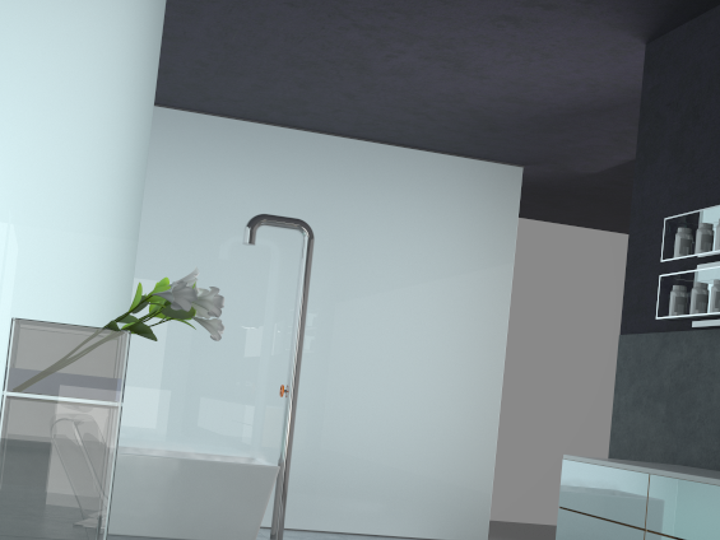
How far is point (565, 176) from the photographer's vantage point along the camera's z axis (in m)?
11.7

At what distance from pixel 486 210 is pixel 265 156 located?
2268 millimetres

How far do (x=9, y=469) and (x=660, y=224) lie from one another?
409 centimetres

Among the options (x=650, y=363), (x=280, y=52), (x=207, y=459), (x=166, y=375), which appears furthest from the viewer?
(x=166, y=375)

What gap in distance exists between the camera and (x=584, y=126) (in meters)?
9.72

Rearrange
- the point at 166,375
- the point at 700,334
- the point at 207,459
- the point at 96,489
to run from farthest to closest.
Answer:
the point at 166,375 → the point at 207,459 → the point at 700,334 → the point at 96,489

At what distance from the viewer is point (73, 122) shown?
256 inches

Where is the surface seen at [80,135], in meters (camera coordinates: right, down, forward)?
(-1.59, -0.77, 6.50)

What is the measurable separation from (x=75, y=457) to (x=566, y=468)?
2.61 m

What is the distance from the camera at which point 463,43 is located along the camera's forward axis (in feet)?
25.9

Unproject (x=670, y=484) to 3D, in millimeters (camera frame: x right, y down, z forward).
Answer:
(1419, 980, 5119)

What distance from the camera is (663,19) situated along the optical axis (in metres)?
7.06

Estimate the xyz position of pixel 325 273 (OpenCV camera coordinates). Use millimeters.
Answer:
(-328, 33, 10784)

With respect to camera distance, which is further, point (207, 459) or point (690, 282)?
point (207, 459)

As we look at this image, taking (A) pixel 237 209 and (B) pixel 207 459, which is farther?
(A) pixel 237 209

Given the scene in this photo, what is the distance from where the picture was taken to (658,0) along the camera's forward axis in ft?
22.2

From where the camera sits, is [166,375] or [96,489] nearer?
[96,489]

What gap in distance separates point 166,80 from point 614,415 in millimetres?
4807

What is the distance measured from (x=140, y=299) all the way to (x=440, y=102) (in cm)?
435

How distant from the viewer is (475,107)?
9.48 m

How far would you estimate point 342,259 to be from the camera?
10842mm

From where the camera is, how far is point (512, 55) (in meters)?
8.04

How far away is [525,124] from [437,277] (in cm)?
194
